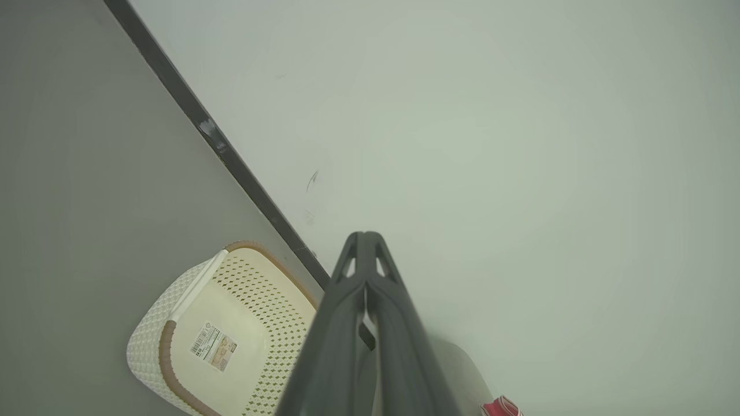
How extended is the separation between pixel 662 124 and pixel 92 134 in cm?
84.7

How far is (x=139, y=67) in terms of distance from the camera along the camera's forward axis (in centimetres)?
49.1

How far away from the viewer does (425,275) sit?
698mm

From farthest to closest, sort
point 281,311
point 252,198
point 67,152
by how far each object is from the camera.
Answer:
point 252,198 → point 281,311 → point 67,152

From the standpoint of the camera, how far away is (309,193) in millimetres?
616

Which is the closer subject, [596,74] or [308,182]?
[596,74]

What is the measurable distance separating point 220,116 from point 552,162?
0.610m

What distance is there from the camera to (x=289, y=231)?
0.692 meters

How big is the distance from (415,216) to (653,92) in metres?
0.420

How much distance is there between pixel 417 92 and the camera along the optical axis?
0.453 meters

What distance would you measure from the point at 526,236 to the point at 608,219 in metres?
0.142

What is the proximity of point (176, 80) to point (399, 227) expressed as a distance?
1.709 ft

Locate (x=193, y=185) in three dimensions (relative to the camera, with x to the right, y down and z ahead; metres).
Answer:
(-0.328, -0.030, 0.529)

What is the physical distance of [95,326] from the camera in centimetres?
34.7

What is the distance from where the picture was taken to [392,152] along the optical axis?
20.62 inches

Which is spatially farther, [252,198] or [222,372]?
[252,198]

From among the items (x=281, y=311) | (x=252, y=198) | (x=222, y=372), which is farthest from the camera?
(x=252, y=198)

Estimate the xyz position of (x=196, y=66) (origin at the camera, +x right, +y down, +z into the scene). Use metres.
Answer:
(-0.304, -0.242, 0.493)

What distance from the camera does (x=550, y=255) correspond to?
585 millimetres

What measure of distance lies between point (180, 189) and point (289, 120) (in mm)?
232

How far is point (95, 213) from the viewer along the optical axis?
15.00 inches

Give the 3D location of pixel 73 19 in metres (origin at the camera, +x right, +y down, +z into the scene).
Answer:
(-0.464, -0.289, 0.411)

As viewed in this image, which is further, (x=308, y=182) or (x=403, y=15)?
(x=308, y=182)
